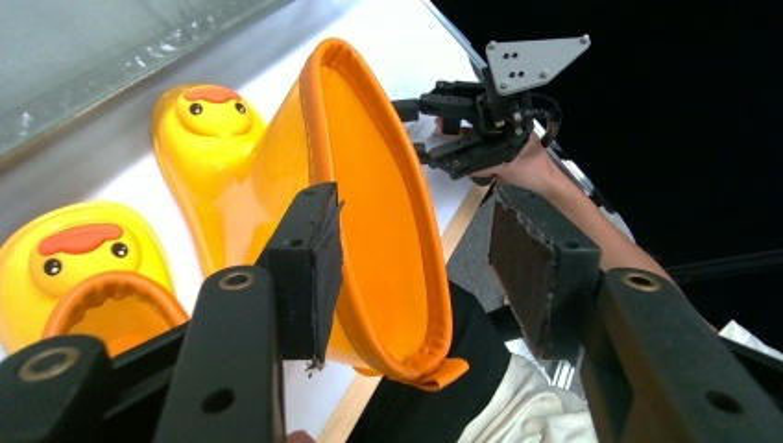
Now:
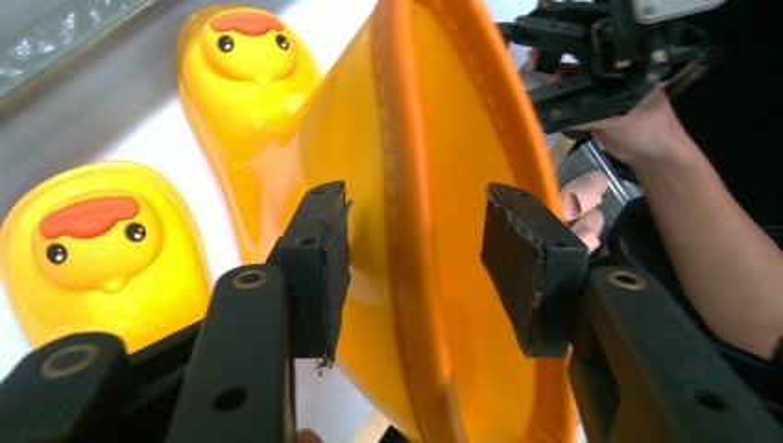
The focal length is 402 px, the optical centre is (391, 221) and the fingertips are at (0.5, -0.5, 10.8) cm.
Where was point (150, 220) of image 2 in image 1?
[131, 241]
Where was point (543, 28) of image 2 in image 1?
[442, 101]
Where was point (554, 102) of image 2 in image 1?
[456, 154]
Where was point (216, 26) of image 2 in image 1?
[188, 97]
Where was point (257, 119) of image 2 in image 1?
[220, 164]
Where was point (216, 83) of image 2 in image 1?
[187, 138]
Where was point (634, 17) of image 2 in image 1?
[496, 91]
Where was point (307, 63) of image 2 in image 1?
[259, 124]
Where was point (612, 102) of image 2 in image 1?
[496, 152]
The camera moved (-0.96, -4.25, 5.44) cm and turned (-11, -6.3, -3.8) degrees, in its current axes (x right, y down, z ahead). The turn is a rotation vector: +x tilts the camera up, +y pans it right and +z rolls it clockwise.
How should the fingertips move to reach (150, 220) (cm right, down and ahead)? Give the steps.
Match in image 1: (131, 241)
Lens distortion: small
Corrected for the turn = (131, 241) rotated by (11, 6.3, 3.8) degrees = (189, 149)
Parallax in y = 149 − 220 = -71 px
Pixels from centre = 149 − 221 = -72 px
Depth = (focal length × move down − pixels from centre × move ahead) ÷ parallax = (402 × (-4.25) − (-72) × 5.44) ÷ (-71) = (-1708.5 − (-391.68)) ÷ (-71) = -1316.82 ÷ (-71) = 18.5 cm
Right of the camera ≈ -11.2 cm
Down from the camera ≈ -0.1 cm
From the fingertips = (right, down, depth) − fingertips = (-11.2, -0.1, 18.5) − (0.5, -0.5, 10.8) = (-11.7, 0.4, 7.7) cm
Is that point where the fingertips would close? no
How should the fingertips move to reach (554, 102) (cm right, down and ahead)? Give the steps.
Match in image 1: (456, 154)
Lens distortion: small
Corrected for the turn = (456, 154) rotated by (11, 6.3, 3.8) degrees = (515, 75)
Parallax in x = 515 − 554 = -39 px
Pixels from centre = 515 − 391 = 124 px
Depth = (focal length × move right − pixels from centre × move ahead) ÷ parallax = (402 × (-0.96) − 124 × 5.44) ÷ (-39) = (-385.92 − 674.56) ÷ (-39) = -1060.48 ÷ (-39) = 27.2 cm
Right of the camera = (x − centre x) × depth ÷ focal length = (554 − 391) × 27.2 ÷ 402 = 11.0 cm
Down from the camera = (y − centre y) × depth ÷ focal length = (102 − 221) × 27.2 ÷ 402 = -8.1 cm
From the fingertips = (right, down, depth) − fingertips = (11.0, -8.1, 27.2) − (0.5, -0.5, 10.8) = (10.5, -7.6, 16.4) cm
Is that point where the fingertips would close? no
